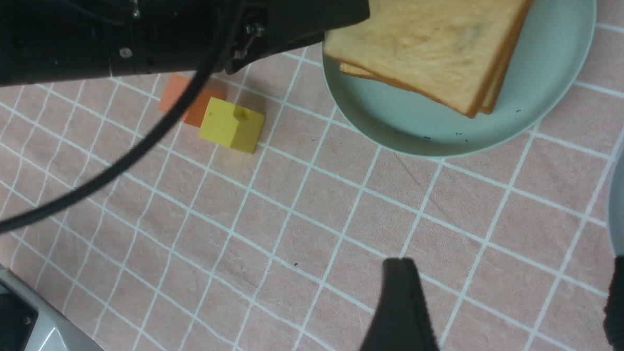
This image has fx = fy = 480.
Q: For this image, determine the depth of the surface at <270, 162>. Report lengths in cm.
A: 40.3 centimetres.
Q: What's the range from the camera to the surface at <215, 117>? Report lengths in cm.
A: 38.9 centimetres.
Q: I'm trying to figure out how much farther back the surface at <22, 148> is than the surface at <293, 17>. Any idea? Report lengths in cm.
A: 29.3 centimetres.
